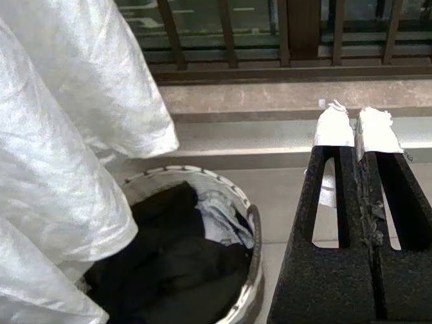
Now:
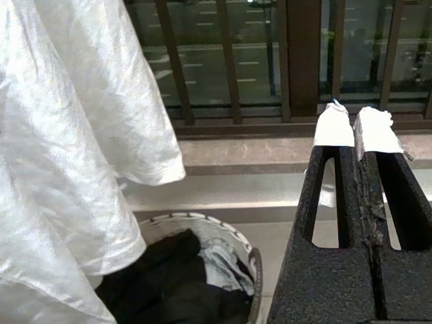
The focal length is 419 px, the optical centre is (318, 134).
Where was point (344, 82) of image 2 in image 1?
[348, 20]
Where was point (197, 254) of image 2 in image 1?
[194, 206]
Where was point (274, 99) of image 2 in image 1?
[271, 40]
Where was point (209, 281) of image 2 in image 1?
[207, 236]
